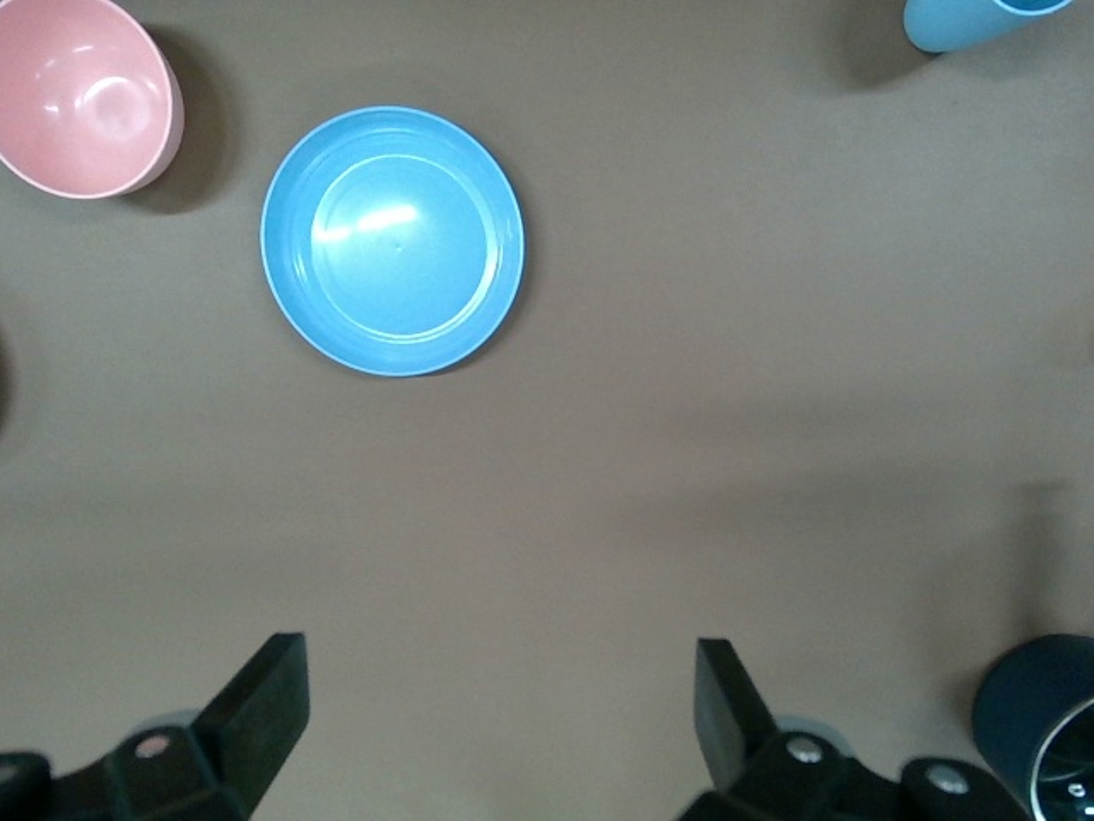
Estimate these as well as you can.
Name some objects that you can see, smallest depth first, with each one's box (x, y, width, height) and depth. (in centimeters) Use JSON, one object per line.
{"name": "pink bowl", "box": [0, 0, 183, 198], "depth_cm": 48.7}
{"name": "blue plate", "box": [262, 108, 263, 268], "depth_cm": 51.5}
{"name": "dark blue cup", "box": [973, 635, 121, 186], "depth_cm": 53.7}

